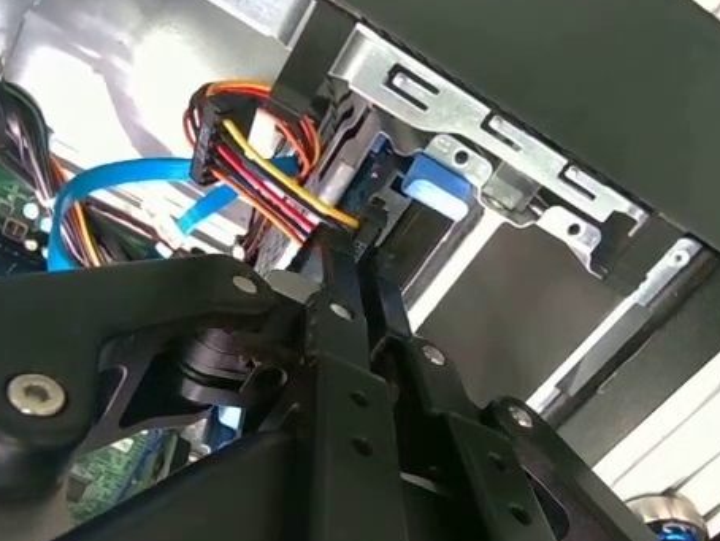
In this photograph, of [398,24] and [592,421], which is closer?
[398,24]

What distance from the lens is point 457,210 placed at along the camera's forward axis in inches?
6.19

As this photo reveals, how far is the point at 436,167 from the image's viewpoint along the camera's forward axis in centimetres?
15.9

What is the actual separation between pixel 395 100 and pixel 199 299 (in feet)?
0.219

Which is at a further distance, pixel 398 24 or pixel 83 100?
pixel 83 100

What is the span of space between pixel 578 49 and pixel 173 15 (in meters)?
0.211

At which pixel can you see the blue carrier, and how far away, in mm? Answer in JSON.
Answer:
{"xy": [435, 181], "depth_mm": 155}

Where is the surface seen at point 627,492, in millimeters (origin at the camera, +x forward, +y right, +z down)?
(428, 179, 149)

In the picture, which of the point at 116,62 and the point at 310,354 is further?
the point at 116,62

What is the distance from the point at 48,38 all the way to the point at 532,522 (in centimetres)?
29.7

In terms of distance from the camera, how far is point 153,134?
0.307m

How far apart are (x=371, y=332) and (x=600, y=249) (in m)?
0.068

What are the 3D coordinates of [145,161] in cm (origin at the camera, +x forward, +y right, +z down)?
(18.5, -6.4, -3.3)

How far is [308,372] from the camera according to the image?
97mm

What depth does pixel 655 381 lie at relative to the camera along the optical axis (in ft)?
0.557

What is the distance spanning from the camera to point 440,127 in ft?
0.470

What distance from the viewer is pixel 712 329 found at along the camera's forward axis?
0.163m

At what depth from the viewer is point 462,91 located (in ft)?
0.457
